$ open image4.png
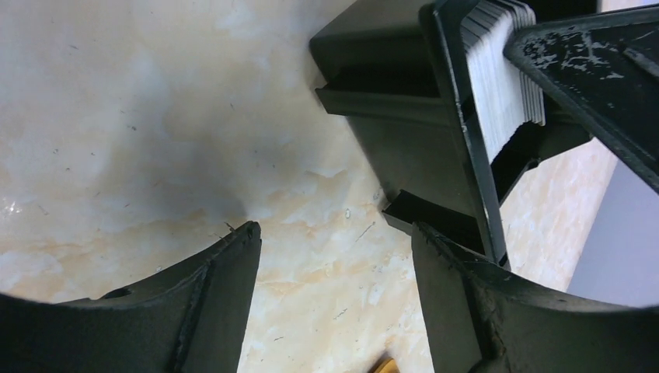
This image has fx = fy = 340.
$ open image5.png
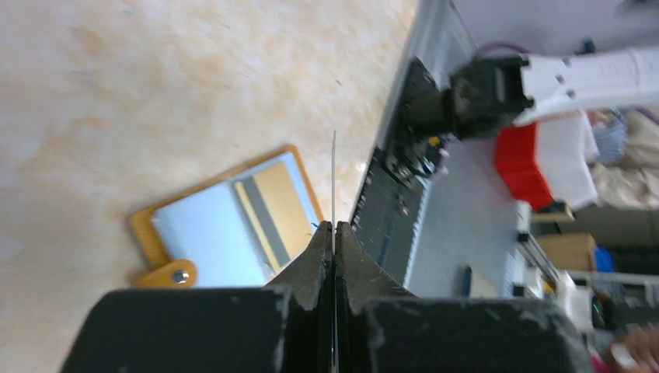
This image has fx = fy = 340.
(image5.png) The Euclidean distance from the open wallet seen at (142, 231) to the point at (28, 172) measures 6.9 cm.
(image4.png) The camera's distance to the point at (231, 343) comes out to 11.0 cm.
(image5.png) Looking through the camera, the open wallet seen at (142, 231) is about 22.3 cm away.
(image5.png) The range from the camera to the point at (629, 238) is 311.9 cm.
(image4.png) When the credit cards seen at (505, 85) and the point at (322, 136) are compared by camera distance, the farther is the point at (322, 136).
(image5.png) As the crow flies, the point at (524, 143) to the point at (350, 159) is 47.7 cm.
